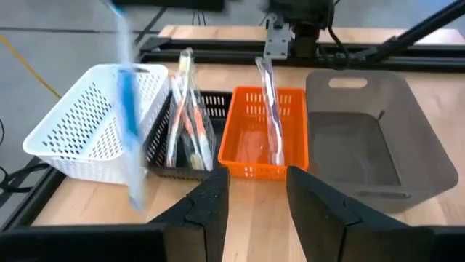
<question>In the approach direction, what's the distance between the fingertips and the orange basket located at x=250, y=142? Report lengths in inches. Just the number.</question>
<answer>10.2</answer>
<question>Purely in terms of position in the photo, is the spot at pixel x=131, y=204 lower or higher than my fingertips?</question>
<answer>Lower</answer>
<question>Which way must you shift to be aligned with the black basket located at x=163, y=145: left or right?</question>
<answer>left</answer>
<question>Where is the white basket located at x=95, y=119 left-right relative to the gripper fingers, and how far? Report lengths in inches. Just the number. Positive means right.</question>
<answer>-10.2</answer>
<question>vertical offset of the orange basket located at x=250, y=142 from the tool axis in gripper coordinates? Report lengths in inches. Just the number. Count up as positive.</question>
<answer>-3.5</answer>
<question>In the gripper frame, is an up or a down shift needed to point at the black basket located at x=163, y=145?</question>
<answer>down</answer>
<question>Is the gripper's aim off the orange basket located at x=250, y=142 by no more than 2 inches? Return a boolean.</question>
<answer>False</answer>
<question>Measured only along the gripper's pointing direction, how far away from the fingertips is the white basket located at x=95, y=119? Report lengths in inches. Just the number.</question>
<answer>11.9</answer>
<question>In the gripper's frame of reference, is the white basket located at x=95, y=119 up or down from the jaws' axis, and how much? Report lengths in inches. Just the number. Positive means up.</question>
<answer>-2.5</answer>
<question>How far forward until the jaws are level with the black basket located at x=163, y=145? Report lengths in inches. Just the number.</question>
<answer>9.5</answer>
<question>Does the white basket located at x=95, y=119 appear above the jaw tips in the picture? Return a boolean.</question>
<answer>True</answer>
